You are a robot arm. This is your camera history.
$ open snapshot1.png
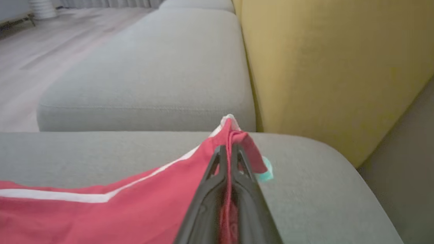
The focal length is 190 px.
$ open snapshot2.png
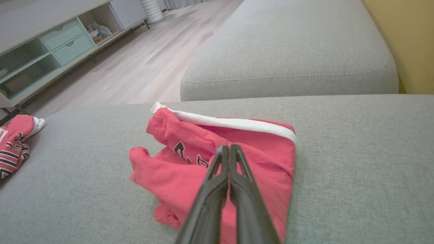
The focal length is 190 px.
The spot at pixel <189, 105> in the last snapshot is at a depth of 39.3cm.
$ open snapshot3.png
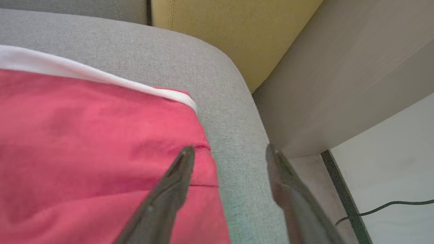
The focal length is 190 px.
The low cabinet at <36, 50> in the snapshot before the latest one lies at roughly 181.5cm from the camera.
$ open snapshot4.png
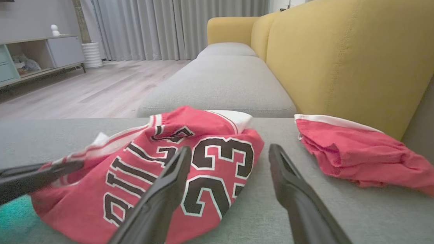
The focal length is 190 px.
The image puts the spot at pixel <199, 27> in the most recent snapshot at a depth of 346.1cm.
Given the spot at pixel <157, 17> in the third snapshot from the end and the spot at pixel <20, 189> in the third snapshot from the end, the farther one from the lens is the spot at pixel <157, 17> in the third snapshot from the end.
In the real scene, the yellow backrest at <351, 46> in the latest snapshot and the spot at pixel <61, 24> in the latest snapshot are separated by 357.7cm, point to point.
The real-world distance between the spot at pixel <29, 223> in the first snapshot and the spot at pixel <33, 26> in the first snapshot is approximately 323.7cm.
